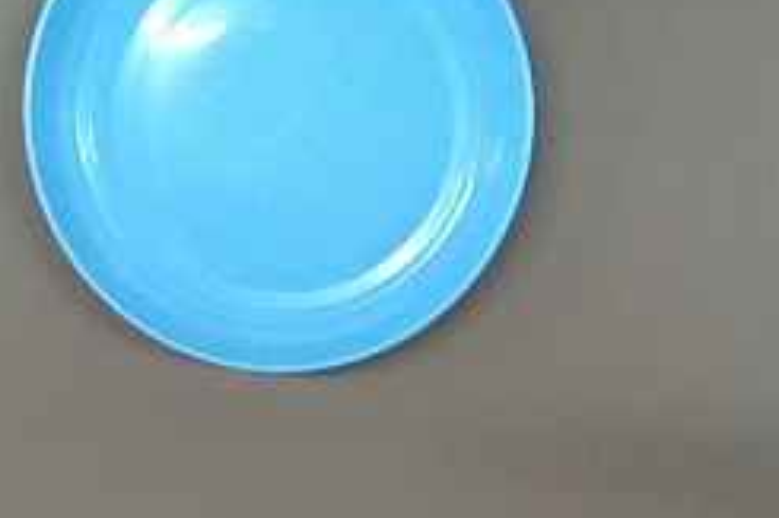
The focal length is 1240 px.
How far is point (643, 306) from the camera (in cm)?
51.8
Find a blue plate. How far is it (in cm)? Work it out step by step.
Location: (281, 74)
Endpoints: (27, 112), (532, 112)
Apparent span = 532 - 27 = 505 px
Physical span: about 19.9 cm
Depth = focal length * physical span / apparent span = 1240 * 19.9 / 505 = 48.9 cm
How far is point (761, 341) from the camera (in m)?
0.521
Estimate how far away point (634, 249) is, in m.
0.513
